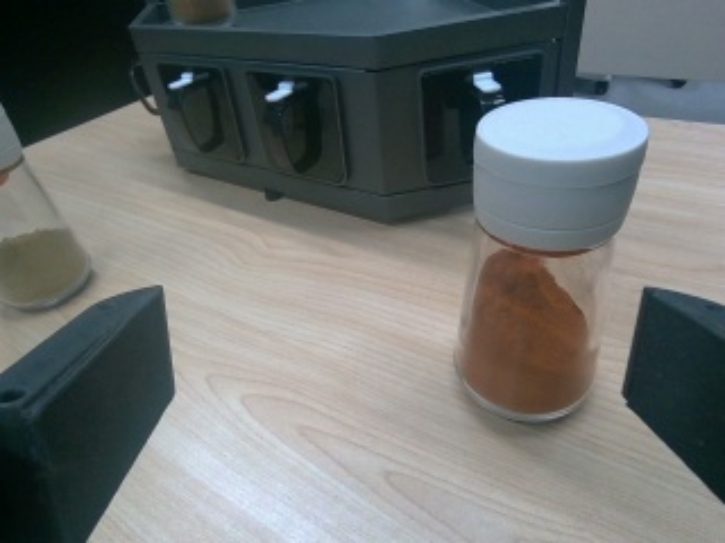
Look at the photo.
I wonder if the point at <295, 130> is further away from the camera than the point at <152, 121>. no
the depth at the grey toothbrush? not in this picture
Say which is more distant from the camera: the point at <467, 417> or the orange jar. the point at <467, 417>
